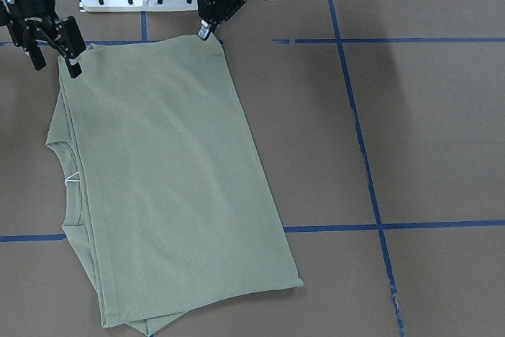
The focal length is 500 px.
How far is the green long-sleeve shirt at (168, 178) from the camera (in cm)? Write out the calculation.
True size: about 33.1 cm
Opposite edges: (80, 207), (257, 148)
Apparent size = sqrt((257 - 80)^2 + (207 - 148)^2) = 187 px
Distance = focal length * true size / apparent size = 500 * 33.1 / 187 = 88.5 cm
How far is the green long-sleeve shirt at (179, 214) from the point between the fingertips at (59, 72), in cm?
32.4
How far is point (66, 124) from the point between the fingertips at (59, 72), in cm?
9.6
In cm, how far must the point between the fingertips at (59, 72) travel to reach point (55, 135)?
11.3
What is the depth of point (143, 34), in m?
1.007
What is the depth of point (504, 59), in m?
1.021
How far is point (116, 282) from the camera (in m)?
0.793
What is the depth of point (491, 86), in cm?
100.0
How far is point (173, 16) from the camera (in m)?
1.028
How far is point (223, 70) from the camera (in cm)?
96.6
